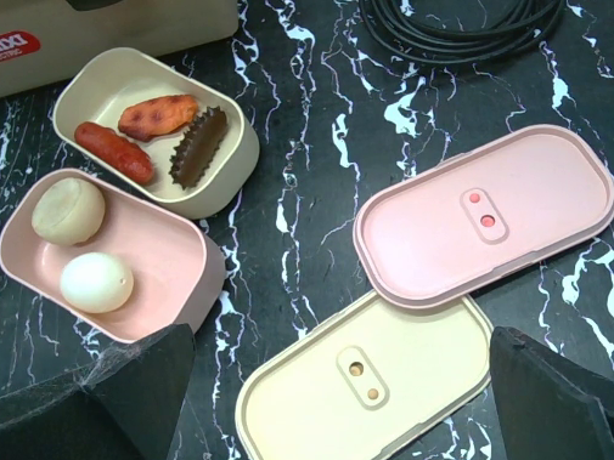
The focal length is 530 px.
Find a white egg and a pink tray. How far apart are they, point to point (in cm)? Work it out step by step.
White egg: at (96, 282), depth ≈ 39.1 cm
Pink tray: at (172, 256), depth ≈ 43.0 cm
Offset in the image plane ≈ 4.7 cm
Depth offset = 43.0 - 39.1 = 3.9 cm
Total distance = √(offset in the image plane² + depth offset²) = √(4.7² + 3.9²) = 6.1 cm
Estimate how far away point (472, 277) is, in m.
0.360
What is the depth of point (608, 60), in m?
0.411
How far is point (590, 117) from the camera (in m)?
0.400
